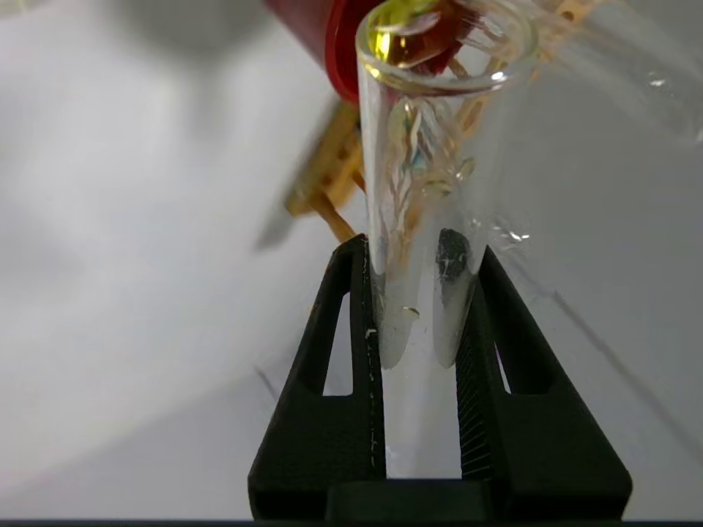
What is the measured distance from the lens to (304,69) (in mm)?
284

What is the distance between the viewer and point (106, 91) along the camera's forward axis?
21.8 centimetres

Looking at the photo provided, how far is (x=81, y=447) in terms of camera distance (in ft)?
1.79

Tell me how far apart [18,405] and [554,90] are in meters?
0.54

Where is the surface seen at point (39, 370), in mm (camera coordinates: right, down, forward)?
(-235, 81, 367)

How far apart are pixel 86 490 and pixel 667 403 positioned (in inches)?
24.57

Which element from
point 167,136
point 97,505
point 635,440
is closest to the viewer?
point 167,136

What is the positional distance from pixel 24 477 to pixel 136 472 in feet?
0.37

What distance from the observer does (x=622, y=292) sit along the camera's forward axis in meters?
0.44

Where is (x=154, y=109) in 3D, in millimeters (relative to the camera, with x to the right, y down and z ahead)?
(-98, -77, 242)

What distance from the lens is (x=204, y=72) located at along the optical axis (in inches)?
9.53

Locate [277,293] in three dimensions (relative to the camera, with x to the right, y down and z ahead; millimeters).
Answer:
(-84, 35, 546)

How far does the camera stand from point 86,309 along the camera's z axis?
0.34 m

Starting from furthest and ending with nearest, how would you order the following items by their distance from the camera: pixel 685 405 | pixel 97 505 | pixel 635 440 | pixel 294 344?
1. pixel 294 344
2. pixel 97 505
3. pixel 635 440
4. pixel 685 405

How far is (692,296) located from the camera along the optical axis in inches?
15.90

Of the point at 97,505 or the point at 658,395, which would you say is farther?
the point at 97,505

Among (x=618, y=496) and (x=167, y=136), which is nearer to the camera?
(x=618, y=496)

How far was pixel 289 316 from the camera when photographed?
0.64 metres

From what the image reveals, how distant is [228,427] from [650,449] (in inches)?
20.24

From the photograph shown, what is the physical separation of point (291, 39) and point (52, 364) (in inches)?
11.78

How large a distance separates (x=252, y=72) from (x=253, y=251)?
0.637 feet

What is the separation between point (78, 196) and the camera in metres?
0.26

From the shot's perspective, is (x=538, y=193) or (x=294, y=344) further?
(x=294, y=344)
